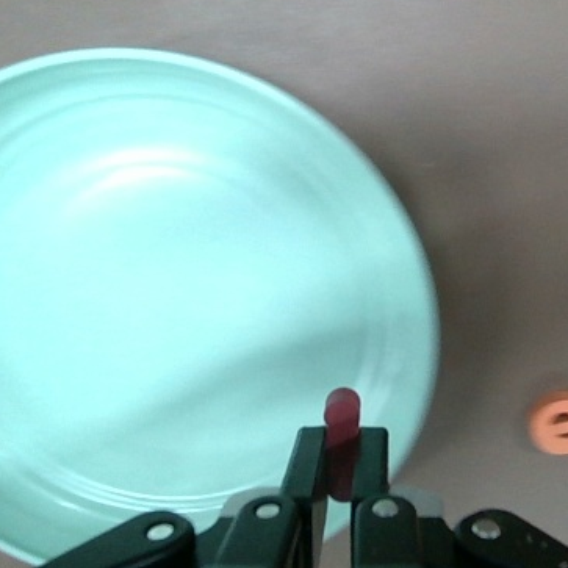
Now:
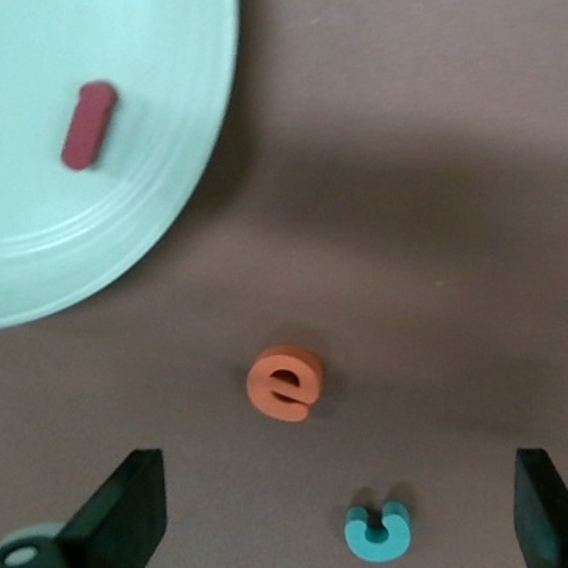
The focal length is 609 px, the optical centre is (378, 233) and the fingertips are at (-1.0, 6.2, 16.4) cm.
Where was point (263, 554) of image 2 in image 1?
out of view
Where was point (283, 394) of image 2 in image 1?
[567, 432]
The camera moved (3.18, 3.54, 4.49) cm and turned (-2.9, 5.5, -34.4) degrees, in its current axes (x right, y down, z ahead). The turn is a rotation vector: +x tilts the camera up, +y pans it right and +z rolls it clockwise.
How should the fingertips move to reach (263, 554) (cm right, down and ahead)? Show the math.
Match in image 1: out of view, so can't triangulate
Estimated depth ≈ 23.9 cm
Right of the camera = (x - centre x) · depth / focal length = (263 - 378) · 23.9 / 609 = -4.5 cm
Down from the camera = (y - centre y) · depth / focal length = (554 - 233) · 23.9 / 609 = 12.6 cm
Offset = (right, down, depth) - fingertips = (-4.5, 12.6, 23.9) - (-1.0, 6.2, 16.4) = (-3.5, 6.4, 7.5) cm
Between the fingers? no
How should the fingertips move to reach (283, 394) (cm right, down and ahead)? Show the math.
Match in image 1: (567, 432)
Lens distortion: small
Without the rotation = (567, 432) rotated by (2.9, -5.5, 34.4) degrees = (375, 450)
Shift in x = 375 - 283 = 92 px
Pixels from centre = 375 - 378 = -3 px
Depth = (focal length · move right - pixels from centre · move ahead) / shift = (609 · 3.18 - (-3) · 4.49) / 92 = (1936.62 - (-13.47)) / 92 = 1950.09 / 92 = 21.2 cm
Right of the camera = (x - centre x) · depth / focal length = (283 - 378) · 21.2 / 609 = -3.3 cm
Down from the camera = (y - centre y) · depth / focal length = (394 - 233) · 21.2 / 609 = 5.6 cm
Offset = (right, down, depth) - fingertips = (-3.3, 5.6, 21.2) - (-1.0, 6.2, 16.4) = (-2.3, -0.6, 4.8) cm
Between the fingers? no
